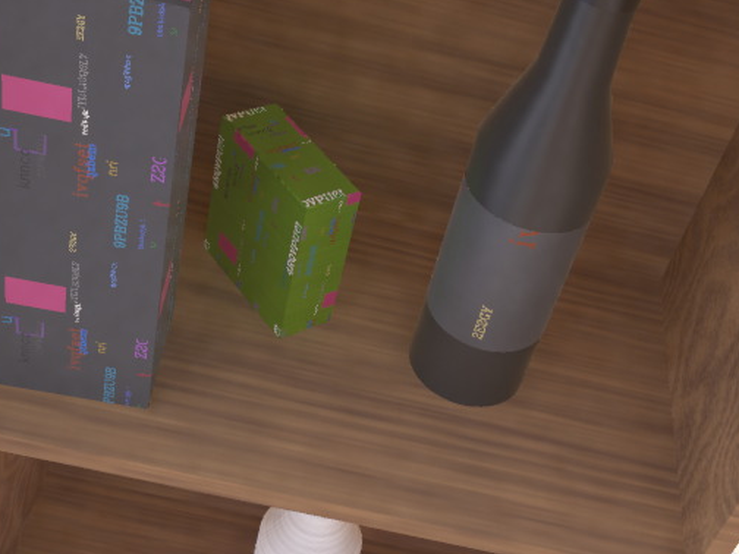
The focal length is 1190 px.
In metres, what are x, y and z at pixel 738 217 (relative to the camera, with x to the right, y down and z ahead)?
(0.179, -0.029, 0.570)

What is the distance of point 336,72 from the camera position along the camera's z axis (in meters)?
0.61

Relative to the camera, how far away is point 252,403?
0.55 m

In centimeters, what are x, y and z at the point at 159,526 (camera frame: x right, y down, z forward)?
(-14.9, 17.7, 84.9)

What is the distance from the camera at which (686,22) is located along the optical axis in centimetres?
56.9

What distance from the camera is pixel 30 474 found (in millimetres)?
804

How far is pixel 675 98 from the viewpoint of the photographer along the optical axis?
59.7cm

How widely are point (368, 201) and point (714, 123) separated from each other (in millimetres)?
192

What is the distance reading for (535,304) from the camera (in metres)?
0.54

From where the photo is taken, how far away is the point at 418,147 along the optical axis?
63.7 cm

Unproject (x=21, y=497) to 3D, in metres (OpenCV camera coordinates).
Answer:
(-0.229, 0.145, 0.793)

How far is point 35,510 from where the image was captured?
2.755 ft

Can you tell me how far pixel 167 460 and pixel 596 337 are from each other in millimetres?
242

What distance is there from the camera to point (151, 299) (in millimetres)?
492
